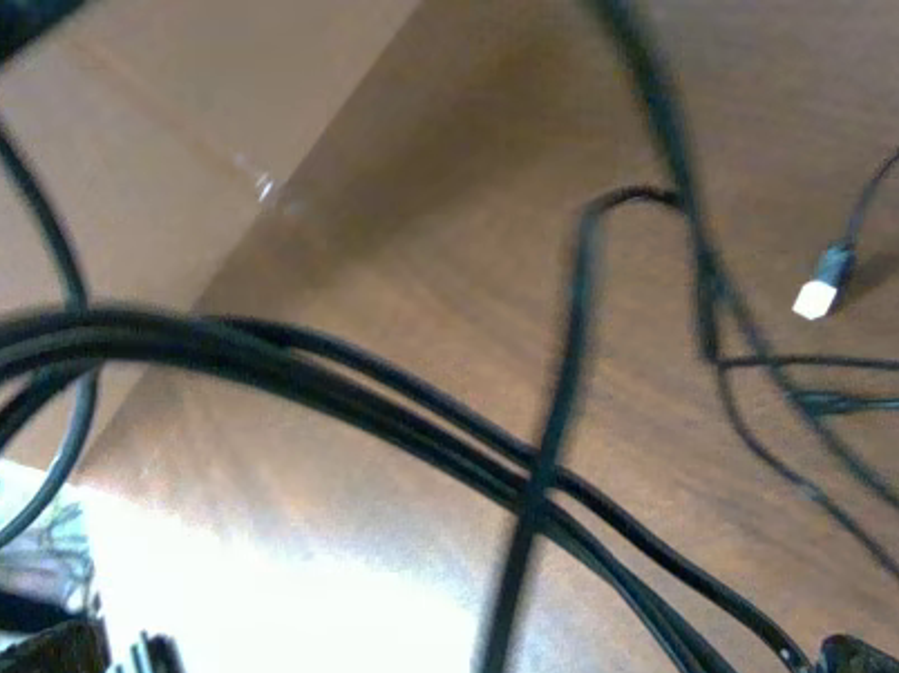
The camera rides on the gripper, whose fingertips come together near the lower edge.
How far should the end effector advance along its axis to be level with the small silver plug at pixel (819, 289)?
around 0.241 m
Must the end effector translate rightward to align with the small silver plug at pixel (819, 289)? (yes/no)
yes
